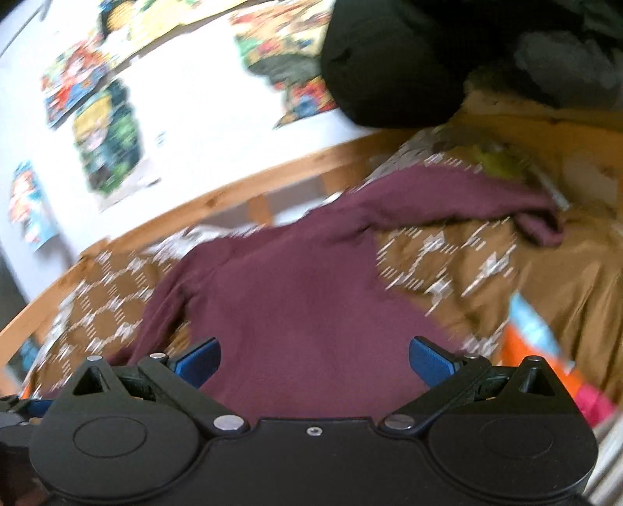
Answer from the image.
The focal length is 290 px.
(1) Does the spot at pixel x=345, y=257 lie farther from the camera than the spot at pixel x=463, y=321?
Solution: yes
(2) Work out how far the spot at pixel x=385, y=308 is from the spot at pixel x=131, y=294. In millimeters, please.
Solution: 514
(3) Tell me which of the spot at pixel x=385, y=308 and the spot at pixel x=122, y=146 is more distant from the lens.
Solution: spot at pixel x=122, y=146
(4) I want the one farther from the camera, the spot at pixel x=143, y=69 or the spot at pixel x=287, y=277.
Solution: spot at pixel x=143, y=69
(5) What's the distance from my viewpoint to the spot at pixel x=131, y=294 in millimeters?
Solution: 536
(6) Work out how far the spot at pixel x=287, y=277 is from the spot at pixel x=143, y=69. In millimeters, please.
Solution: 721
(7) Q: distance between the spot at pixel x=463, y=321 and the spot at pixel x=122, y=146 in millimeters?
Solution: 908
